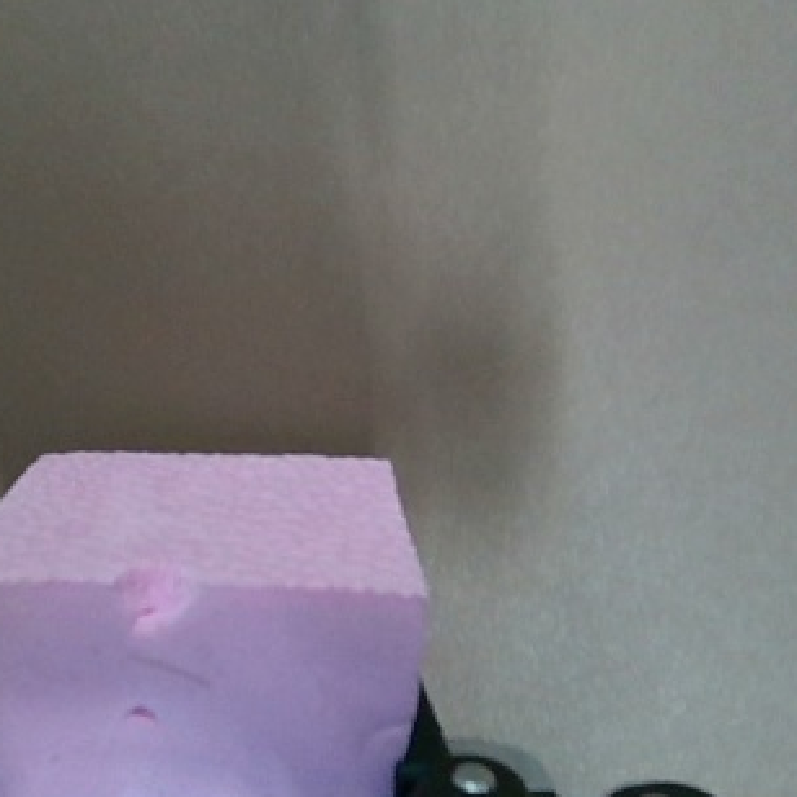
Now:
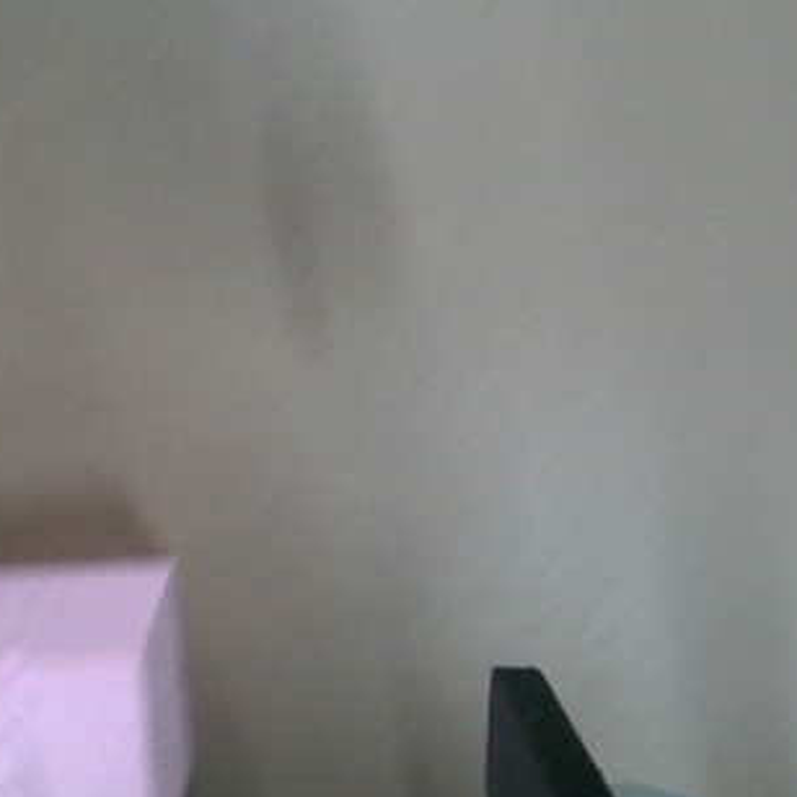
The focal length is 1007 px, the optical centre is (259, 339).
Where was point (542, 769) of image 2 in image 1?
on the gripper
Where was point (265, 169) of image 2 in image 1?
out of view
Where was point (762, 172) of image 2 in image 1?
out of view
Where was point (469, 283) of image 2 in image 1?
out of view
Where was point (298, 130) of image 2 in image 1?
out of view
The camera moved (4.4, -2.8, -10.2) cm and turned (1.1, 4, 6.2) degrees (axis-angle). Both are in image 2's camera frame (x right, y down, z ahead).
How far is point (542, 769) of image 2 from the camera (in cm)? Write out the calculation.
In image 1: it moves with the camera, so can't triangulate
Depth by eye ≈ 12.1 cm
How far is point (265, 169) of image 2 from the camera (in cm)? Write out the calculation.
In image 1: out of view, so can't triangulate
Depth by eye ≈ 26.8 cm
